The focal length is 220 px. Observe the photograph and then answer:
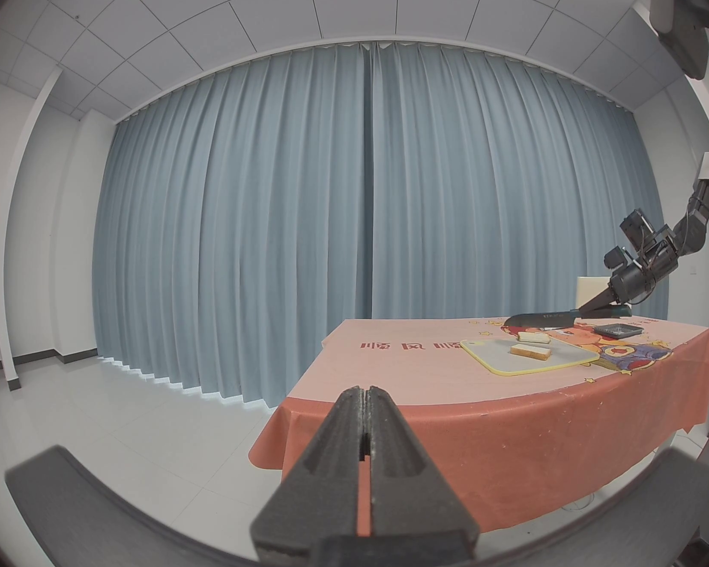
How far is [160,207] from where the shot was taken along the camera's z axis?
1.384m

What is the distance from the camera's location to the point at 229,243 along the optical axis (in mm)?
1359

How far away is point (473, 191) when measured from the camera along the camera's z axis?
1203 mm

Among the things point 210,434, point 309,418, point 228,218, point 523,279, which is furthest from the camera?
point 228,218

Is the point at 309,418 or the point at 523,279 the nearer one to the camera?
the point at 309,418

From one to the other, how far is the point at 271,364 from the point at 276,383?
146 millimetres

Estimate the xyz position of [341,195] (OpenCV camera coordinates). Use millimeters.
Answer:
(-79, -526, 1276)

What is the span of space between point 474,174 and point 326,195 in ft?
3.108

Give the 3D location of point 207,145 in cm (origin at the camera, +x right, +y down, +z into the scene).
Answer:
(-115.3, -106.8, 135.0)

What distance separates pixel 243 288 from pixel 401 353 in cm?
122.8

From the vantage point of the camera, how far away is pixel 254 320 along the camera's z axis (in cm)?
137.3

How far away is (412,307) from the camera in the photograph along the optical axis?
1251 millimetres

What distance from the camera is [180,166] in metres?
1.366

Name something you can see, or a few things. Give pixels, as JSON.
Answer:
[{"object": "blade", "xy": [542, 320]}]

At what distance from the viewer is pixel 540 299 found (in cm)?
121.6

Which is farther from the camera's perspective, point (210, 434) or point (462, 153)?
point (462, 153)

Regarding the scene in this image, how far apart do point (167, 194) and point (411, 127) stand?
1.901 meters

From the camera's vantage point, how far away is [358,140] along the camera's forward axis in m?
1.245
